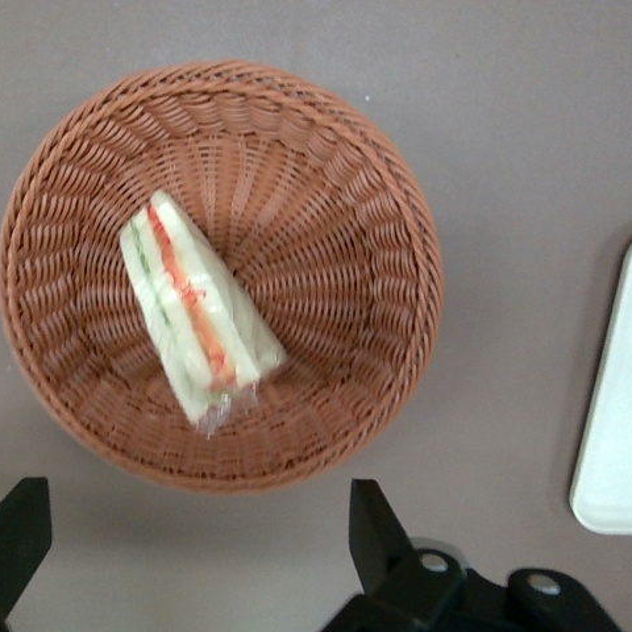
Q1. To slide the triangular white-bread sandwich away from the centre of the photo, which side of it should you push on, left or right?
a: right b: left
A1. a

Q2. Is a small leftward camera yaw a good way to centre the triangular white-bread sandwich?
a: yes b: no
A2. a

